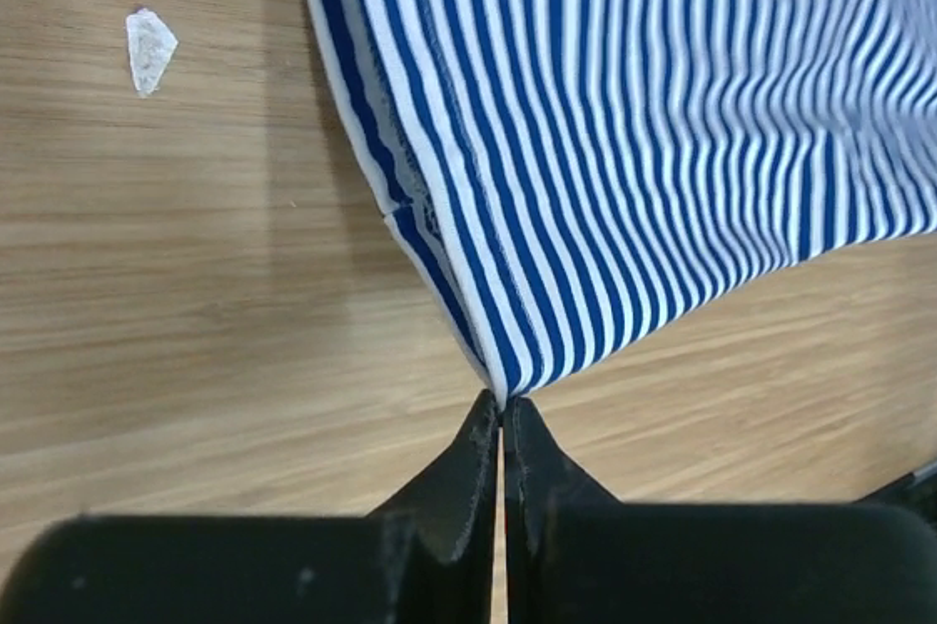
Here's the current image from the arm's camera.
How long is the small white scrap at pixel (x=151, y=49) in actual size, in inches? 0.6 in
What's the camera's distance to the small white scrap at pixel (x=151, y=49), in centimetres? 13.1 cm
